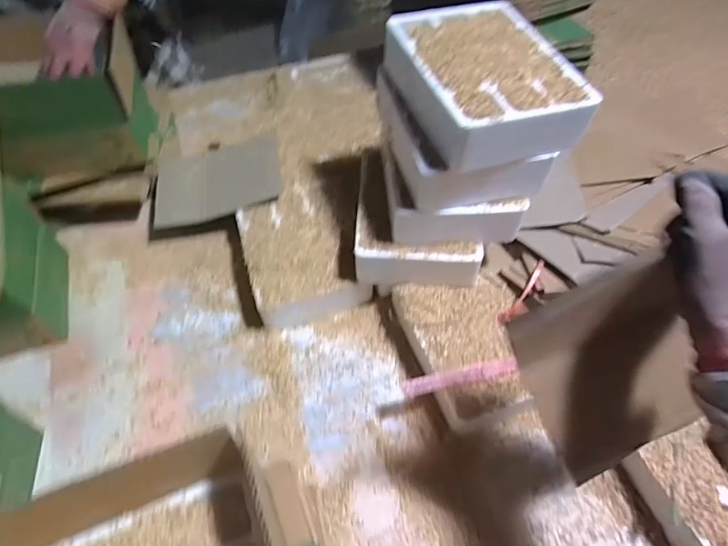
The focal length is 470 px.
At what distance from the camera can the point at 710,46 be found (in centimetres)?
121.5

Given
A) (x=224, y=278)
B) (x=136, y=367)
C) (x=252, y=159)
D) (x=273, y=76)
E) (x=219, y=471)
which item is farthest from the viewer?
(x=273, y=76)

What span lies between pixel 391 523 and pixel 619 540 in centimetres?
28.9

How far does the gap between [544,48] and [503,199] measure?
0.663 feet

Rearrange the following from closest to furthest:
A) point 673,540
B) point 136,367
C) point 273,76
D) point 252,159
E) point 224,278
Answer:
1. point 673,540
2. point 136,367
3. point 224,278
4. point 252,159
5. point 273,76

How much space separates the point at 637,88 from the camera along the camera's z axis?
104.0cm

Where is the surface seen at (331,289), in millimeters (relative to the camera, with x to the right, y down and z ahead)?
(-51, 26, 727)

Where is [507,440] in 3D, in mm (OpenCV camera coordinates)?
(203, 235, 667)

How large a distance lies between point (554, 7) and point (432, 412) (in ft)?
2.738

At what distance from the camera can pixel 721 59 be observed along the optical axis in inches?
47.12

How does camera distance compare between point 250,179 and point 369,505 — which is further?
point 250,179

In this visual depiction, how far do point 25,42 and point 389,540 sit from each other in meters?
1.135

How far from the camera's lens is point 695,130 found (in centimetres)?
96.7

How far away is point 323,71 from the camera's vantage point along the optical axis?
1260 mm

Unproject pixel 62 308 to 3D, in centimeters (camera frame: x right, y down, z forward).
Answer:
(-49.4, 5.8, 77.1)

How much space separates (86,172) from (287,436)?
587 millimetres

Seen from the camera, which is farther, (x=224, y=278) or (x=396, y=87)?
(x=224, y=278)

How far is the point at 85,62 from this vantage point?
0.772 meters

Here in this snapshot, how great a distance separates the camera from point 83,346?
2.470 feet

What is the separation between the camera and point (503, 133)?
532mm

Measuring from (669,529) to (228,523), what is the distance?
1.716 ft

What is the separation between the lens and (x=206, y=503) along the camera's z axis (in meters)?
0.434

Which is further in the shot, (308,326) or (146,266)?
(146,266)
